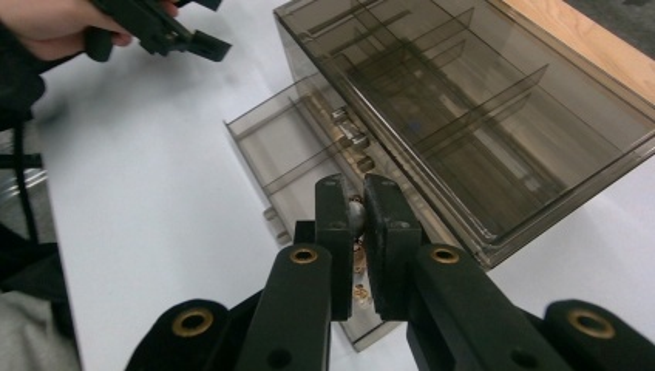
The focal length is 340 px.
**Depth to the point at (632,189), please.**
About 26.4 cm.

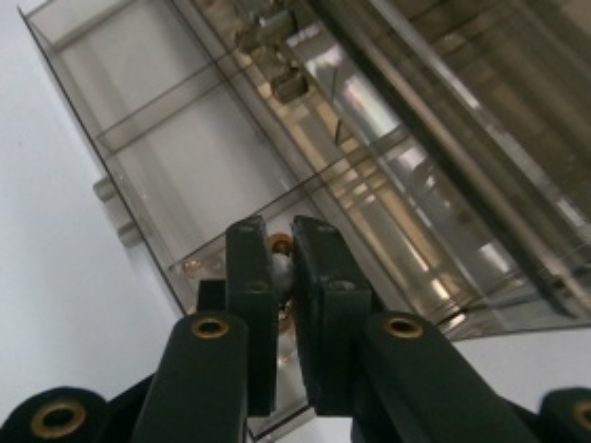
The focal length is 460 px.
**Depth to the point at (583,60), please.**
About 21.7 cm.

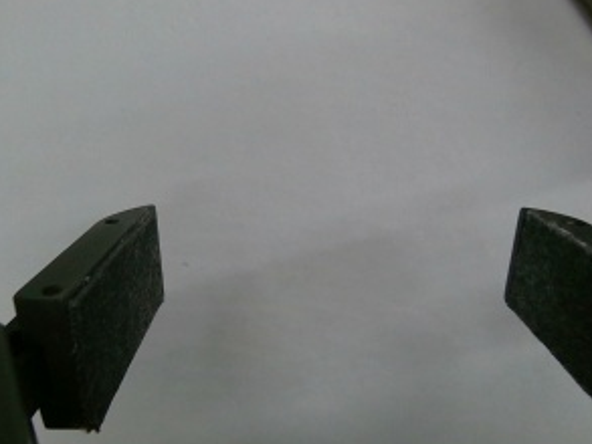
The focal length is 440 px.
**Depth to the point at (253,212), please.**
About 13.5 cm.

